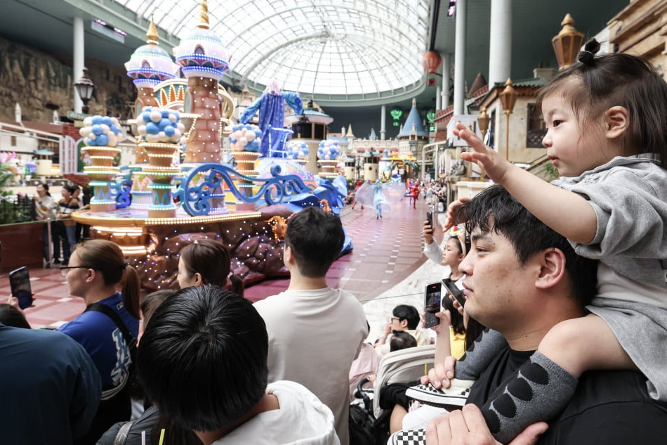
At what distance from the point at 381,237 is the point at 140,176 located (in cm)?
706

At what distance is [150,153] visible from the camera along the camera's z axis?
591 cm

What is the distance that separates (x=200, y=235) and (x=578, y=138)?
575cm

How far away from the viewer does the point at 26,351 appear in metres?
1.32

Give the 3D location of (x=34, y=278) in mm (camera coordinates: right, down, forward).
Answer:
(-5196, 975, 7069)

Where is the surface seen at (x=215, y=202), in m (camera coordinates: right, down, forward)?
(-2.01, -0.34, 6.90)

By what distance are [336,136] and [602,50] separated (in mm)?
34433

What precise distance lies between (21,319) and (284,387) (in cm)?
165

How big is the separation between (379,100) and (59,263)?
161 ft

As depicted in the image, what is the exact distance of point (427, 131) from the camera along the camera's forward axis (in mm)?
49544

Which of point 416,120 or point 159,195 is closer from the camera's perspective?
point 159,195

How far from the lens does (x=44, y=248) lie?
8030mm

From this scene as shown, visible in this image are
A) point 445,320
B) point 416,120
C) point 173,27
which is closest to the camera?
point 445,320

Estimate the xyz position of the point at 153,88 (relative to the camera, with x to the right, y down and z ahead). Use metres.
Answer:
(-3.79, -2.83, 8.49)

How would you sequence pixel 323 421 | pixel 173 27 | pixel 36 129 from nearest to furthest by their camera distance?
pixel 323 421
pixel 36 129
pixel 173 27

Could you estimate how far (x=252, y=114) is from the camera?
1075cm

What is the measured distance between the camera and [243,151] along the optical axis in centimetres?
798

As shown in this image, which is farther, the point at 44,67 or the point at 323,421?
the point at 44,67

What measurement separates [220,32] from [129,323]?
3939 cm

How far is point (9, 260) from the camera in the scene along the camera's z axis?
24.6 feet

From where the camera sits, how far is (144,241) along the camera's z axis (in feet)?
19.9

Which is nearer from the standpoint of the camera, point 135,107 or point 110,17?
point 135,107

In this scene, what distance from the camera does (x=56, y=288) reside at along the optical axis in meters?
6.51
